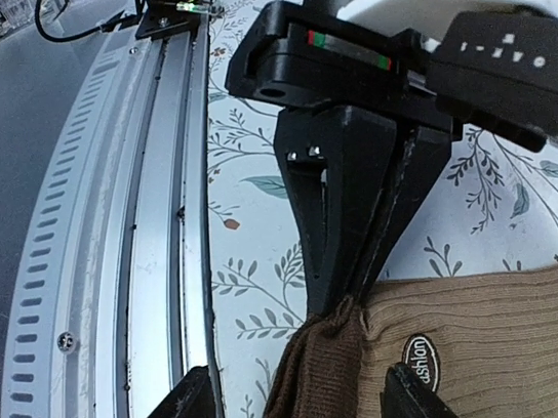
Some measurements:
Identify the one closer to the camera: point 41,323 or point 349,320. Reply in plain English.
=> Point 349,320 is closest.
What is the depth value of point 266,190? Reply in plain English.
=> About 188 mm from the camera.
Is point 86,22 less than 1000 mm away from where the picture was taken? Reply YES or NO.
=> YES
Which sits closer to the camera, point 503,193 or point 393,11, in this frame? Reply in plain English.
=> Point 393,11 is the nearer one.
